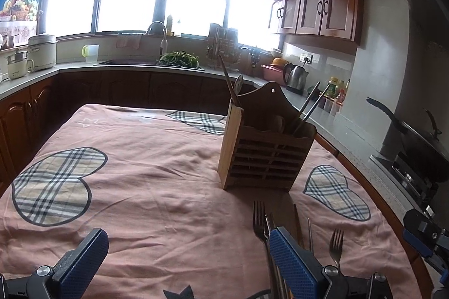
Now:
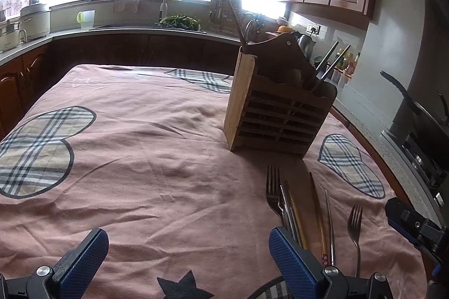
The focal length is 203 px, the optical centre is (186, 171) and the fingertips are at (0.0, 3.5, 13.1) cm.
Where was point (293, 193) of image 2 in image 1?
[277, 223]
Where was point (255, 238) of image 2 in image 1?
[242, 260]
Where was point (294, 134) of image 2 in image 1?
[279, 172]
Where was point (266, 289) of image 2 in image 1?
out of view
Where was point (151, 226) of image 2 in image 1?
[158, 252]
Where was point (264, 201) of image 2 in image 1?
[251, 231]
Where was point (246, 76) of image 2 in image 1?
[234, 127]
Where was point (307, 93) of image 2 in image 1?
[288, 137]
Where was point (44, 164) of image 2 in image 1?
[66, 199]
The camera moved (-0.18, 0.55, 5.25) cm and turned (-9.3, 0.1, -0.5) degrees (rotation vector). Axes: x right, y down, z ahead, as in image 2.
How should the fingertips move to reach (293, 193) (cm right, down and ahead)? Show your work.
Match in image 1: (277, 223)
Lens distortion: too large to triangulate
Estimated depth: about 23.7 cm
Right of the camera: about 14.0 cm
Down from the camera: about 2.9 cm
From the fingertips = (right, down, depth) - fingertips = (14.0, 2.9, 23.7) - (0.0, 3.5, 13.1) = (14.0, -0.6, 10.6) cm
Is that point where the fingertips would close? no
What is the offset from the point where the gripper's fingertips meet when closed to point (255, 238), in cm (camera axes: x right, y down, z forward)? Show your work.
Match in image 1: (242, 260)
Lens distortion: noticeable, but triangulation still works here
Without the rotation = (242, 260) rotated by (9.3, -0.1, 0.5) degrees = (238, 223)
Disparity in x = 238 - 255 = -17 px
Pixels from centre = 238 - 186 = 52 px
Depth = (focal length * move right - pixels from centre * move ahead) / disparity = (203 * (-0.18) - 52 * 5.25) / (-17) = (-36.54 - 273) / (-17) = -309.54 / (-17) = 18.2 cm
Right of the camera: about 6.7 cm
Down from the camera: about 6.5 cm
From the fingertips = (right, down, depth) - fingertips = (6.7, 6.5, 18.2) - (0.0, 3.5, 13.1) = (6.7, 3.0, 5.1) cm
Is that point where the fingertips would close? no
